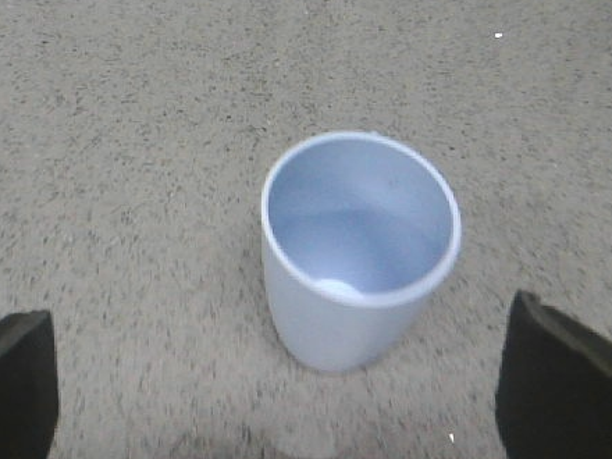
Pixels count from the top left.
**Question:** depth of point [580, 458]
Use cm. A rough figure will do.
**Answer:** 9 cm

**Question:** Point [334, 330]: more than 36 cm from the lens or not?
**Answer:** no

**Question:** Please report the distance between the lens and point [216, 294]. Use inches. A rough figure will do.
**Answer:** 14 in

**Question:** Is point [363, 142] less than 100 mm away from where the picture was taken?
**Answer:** no

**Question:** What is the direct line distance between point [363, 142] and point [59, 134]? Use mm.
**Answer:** 212 mm

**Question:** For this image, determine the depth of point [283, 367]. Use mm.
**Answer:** 341 mm

